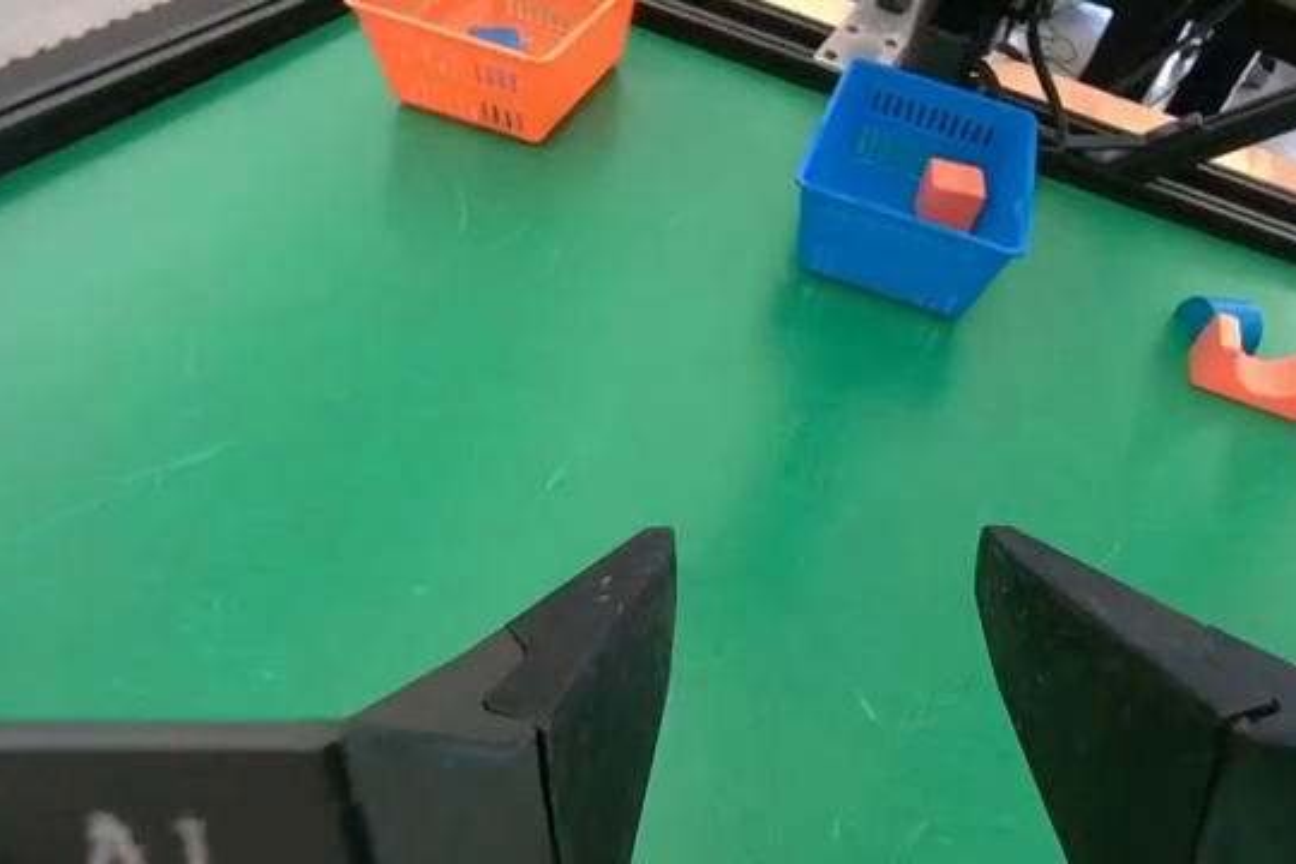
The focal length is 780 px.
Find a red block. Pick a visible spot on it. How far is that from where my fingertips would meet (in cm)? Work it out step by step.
Where the fingertips would meet: pixel (825, 575), depth ≈ 11.0 cm
Red block: pixel (951, 190), depth ≈ 42.7 cm
Forward = object depth - fingertip depth = 42.7 - 11.0 = 31.7 cm
Right of the fingertips ≈ 9.9 cm
Down from the fingertips ≈ -15.6 cm
Distance = √(forward² + right² + down²) = √(31.7² + 9.9² + (-15.6)²) = 36.7 cm
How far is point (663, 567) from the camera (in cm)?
9.3
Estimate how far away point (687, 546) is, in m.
0.290
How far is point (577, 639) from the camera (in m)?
0.073
